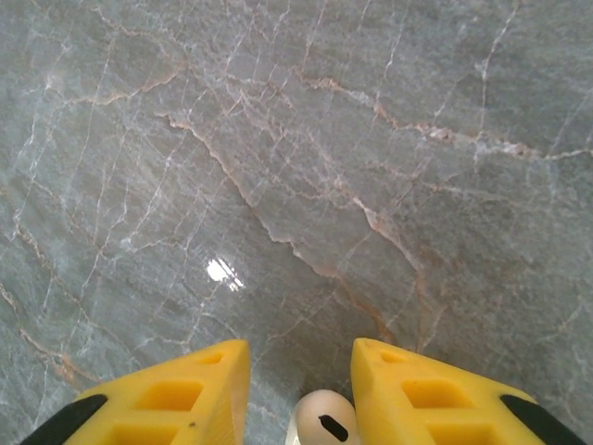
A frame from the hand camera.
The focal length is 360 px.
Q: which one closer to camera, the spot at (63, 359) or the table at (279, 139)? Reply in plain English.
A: The nearer one is the table at (279, 139).
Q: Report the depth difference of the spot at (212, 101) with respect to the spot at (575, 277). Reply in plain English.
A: 3.2 centimetres.
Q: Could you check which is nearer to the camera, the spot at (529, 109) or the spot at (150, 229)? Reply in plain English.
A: The spot at (529, 109) is closer.
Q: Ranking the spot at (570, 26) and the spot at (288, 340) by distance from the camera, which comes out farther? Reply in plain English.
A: the spot at (288, 340)
